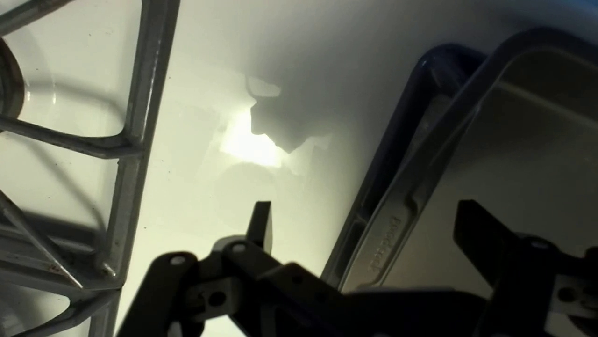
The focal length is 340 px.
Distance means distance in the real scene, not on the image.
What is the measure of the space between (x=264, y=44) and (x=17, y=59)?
16.6cm

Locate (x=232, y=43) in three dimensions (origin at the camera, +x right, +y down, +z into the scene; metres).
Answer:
(-0.040, -0.075, 0.202)

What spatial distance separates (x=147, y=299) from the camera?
90mm

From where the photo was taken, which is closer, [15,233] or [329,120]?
[329,120]

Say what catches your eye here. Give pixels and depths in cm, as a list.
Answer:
- white stovetop (196, 201): 23.7 cm
- dark grate (395, 140): 21.8 cm
- baking pan (519, 163): 21.6 cm

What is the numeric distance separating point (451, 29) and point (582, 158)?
11.7 cm

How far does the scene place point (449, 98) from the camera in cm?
21.0

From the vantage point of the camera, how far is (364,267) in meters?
0.170

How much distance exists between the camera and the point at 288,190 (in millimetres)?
235

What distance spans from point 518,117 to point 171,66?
21.1 centimetres

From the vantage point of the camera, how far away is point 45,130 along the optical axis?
0.192 m

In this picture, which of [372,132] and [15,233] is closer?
[372,132]

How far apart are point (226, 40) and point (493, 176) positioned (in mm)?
186

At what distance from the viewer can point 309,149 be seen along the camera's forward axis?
225 mm

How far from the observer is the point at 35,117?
23.9 centimetres

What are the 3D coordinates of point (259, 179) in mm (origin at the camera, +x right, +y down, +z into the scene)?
(-29, 6, 232)

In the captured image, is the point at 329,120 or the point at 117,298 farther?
the point at 117,298

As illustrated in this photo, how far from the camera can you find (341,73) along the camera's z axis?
8.21 inches
